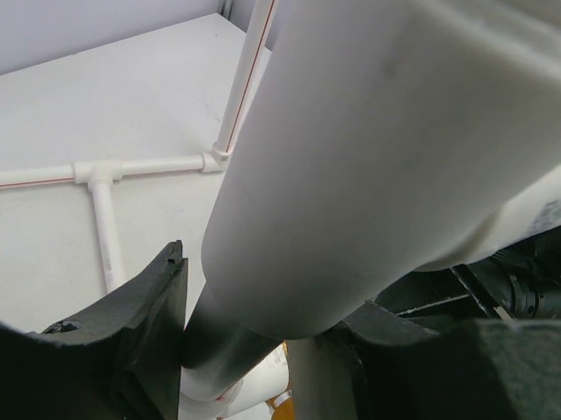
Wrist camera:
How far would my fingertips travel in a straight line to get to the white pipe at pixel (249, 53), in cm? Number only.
35.2

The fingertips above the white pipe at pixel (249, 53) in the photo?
no

